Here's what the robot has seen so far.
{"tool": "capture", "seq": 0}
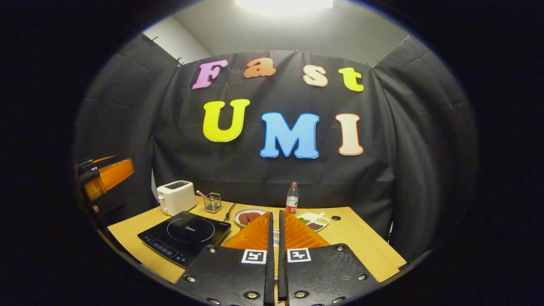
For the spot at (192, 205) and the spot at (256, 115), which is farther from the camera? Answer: I think the spot at (256, 115).
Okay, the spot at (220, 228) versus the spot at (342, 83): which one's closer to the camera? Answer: That would be the spot at (220, 228).
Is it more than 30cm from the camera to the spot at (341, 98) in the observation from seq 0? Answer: yes
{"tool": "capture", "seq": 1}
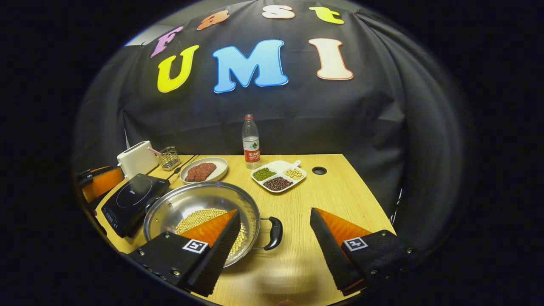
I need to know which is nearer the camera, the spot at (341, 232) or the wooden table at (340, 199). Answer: The spot at (341, 232) is the nearer one.
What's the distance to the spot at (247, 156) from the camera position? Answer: 50.2cm, roughly.
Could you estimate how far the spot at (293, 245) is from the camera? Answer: Roughly 21.2cm.
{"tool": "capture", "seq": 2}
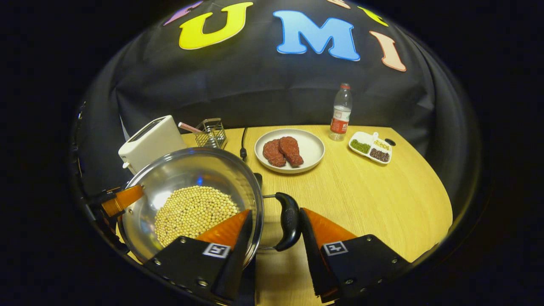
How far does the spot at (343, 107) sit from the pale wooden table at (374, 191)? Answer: About 29.5cm apart.
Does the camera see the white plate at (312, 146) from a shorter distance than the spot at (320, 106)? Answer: yes
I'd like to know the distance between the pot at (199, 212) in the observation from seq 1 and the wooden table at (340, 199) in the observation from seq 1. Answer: About 37.4cm, straight-line.
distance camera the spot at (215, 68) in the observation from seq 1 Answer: Its depth is about 47.9cm.
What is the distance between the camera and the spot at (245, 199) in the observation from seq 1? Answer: 29.2cm.
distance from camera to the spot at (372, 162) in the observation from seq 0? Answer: Estimated at 70.4cm.
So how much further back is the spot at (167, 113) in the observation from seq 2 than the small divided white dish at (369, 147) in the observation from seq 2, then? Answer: About 8.4cm.
